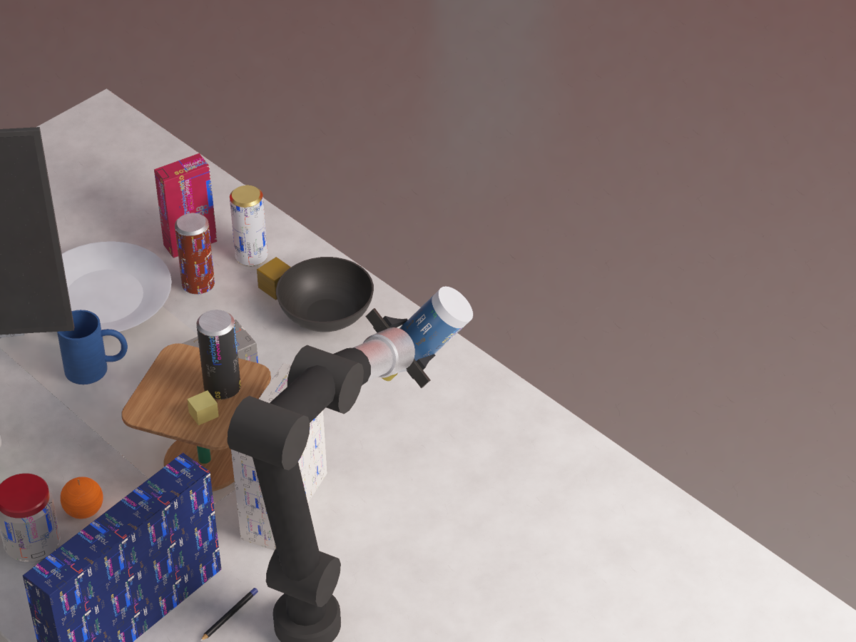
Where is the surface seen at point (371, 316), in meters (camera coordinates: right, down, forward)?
(-0.078, -0.006, 2.928)

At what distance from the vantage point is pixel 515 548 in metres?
3.01

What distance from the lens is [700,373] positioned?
4.25 metres

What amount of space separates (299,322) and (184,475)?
0.51 metres

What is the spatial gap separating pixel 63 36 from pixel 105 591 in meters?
2.57

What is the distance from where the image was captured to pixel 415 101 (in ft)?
16.07

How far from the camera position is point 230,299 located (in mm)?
3394

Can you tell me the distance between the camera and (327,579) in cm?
281.8

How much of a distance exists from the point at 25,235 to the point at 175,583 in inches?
21.43

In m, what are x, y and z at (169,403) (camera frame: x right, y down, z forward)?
(-0.368, 0.117, 3.022)

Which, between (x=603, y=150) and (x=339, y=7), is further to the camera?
(x=339, y=7)

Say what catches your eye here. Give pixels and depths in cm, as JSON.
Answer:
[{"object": "box", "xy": [184, 196], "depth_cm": 339.6}, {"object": "bottle", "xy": [436, 322], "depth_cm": 291.4}]

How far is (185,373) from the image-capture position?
3065mm

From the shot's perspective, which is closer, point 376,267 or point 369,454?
point 369,454

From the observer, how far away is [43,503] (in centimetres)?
294.3

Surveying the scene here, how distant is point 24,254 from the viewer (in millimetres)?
3045

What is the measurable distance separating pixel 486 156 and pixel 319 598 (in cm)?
209.2
